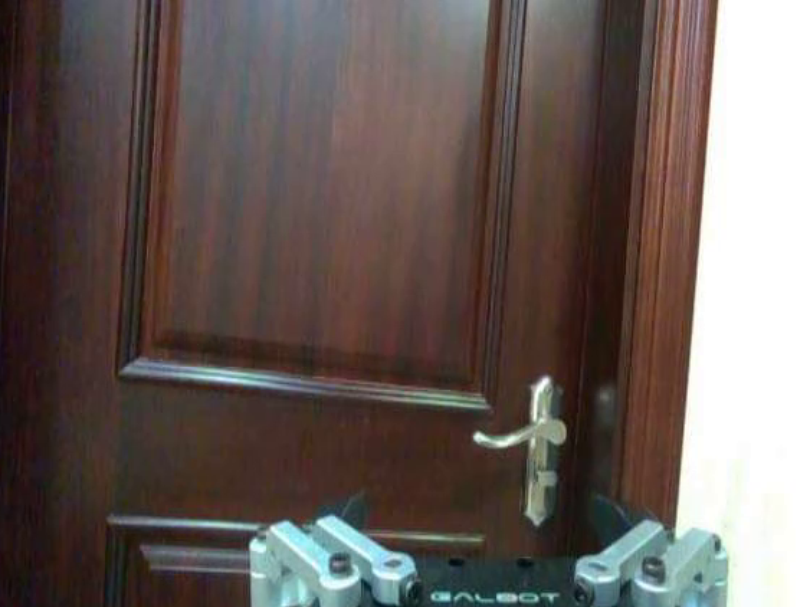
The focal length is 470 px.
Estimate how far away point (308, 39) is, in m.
0.554
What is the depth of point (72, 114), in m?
0.510
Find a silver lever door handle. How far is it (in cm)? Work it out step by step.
Pixel: (551, 429)
Edges: (473, 437), (565, 430)
Size in the image = √((565 - 473)² + (437 - 430)²) = 92 px
Actual size ≈ 11.0 cm
Distance from the camera = focal length × actual size / size in the image = 470 × 11.0 / 92 = 56.2 cm
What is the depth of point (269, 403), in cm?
54.1
